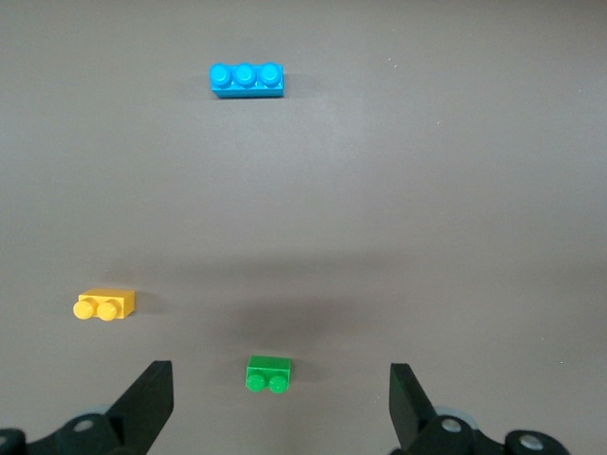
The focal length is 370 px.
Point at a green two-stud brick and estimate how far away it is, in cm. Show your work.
Pixel: (267, 373)
Opposite edges: (245, 372), (290, 376)
Size in pixels = √((290 − 245)² + (376 − 372)²) = 45 px
Real size ≈ 6.4 cm
Depth = focal length × real size ÷ size in pixels = 370 × 6.4 ÷ 45 = 52.6 cm
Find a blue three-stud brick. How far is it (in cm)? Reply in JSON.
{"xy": [247, 80], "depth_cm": 46.2}
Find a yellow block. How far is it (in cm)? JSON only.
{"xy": [105, 303], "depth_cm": 49.5}
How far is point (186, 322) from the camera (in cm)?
55.5
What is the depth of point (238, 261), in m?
0.545
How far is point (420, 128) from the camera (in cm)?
52.9
